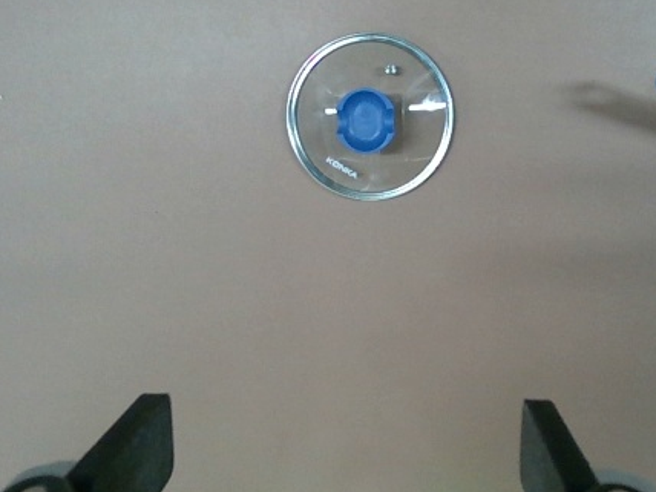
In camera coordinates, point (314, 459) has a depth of 72.3 cm.
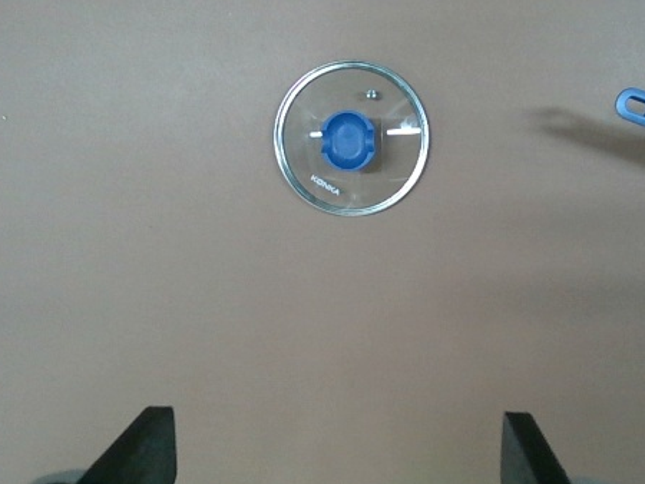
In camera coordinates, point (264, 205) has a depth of 65.3 cm.
